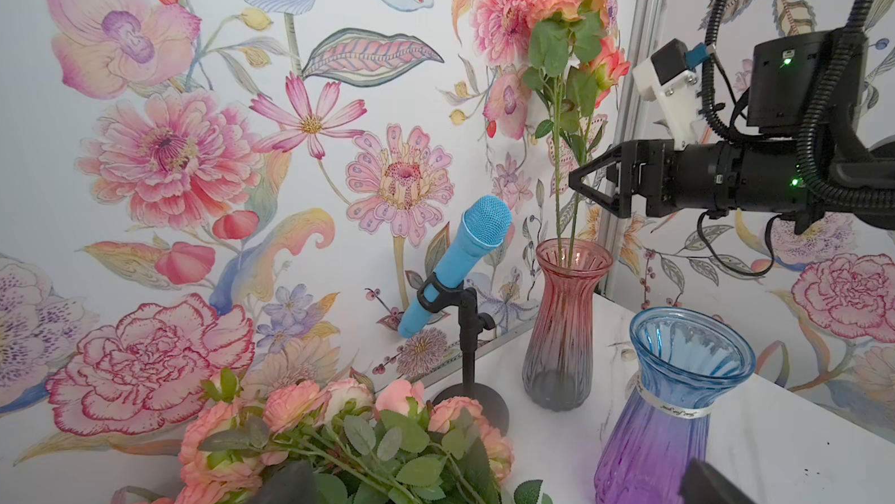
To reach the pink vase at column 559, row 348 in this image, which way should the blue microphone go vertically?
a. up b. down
b
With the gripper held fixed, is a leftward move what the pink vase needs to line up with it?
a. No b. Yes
b
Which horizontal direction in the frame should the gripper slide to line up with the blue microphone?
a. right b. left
b
